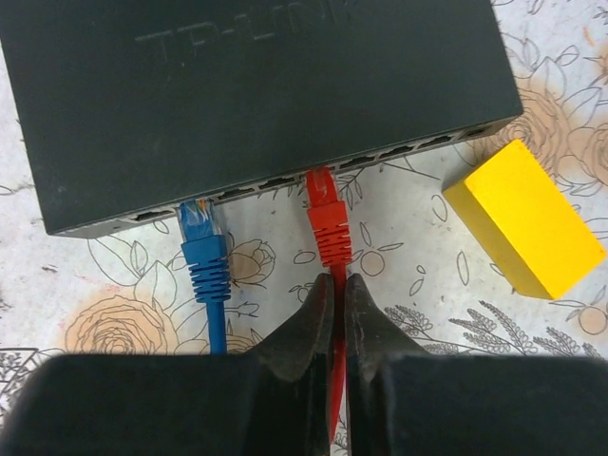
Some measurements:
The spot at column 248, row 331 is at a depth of 15.3 cm.
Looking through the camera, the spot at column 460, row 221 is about 15.3 cm away.
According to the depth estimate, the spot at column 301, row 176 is 14.2 cm from the camera.
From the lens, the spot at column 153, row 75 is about 13.3 cm away.
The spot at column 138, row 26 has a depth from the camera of 13.3 cm.
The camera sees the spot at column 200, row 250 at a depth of 13.8 cm.
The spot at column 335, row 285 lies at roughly 13.6 cm from the camera.
